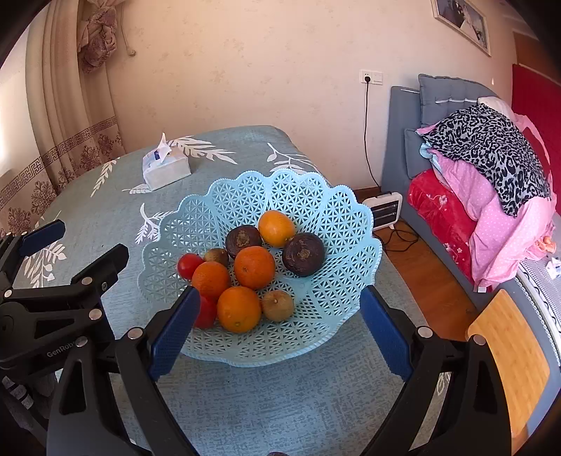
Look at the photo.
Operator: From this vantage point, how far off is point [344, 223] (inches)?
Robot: 8.0
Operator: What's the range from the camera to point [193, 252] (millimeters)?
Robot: 225
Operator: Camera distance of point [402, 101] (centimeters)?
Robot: 104.7
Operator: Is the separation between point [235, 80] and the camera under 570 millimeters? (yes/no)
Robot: no
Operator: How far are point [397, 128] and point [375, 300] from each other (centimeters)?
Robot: 147.4
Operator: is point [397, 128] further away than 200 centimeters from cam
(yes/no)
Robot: no
